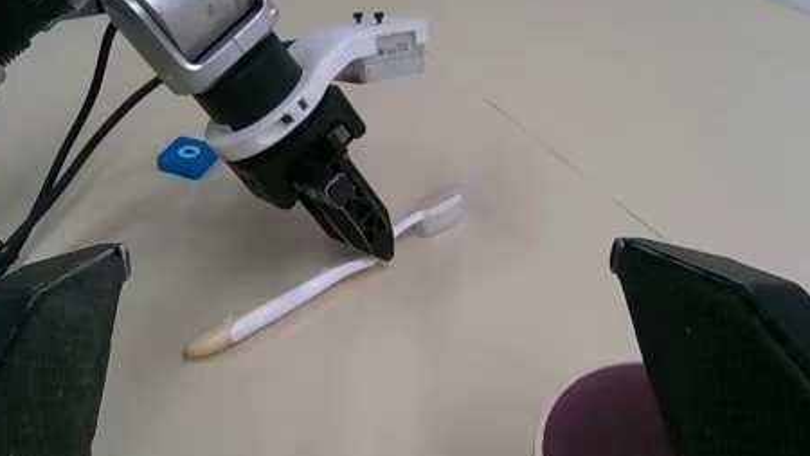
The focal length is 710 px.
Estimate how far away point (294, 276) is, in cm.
39.0
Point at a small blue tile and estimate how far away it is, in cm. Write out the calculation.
Position in the image: (186, 159)
Edges: (165, 151), (213, 164)
Apparent size = sqrt((213 - 165)^2 + (164 - 151)^2) = 50 px
Actual size: about 3.5 cm
Depth = focal length * actual size / apparent size = 710 * 3.5 / 50 = 49.7 cm
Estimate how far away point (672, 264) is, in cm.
8.8
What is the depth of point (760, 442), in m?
0.069
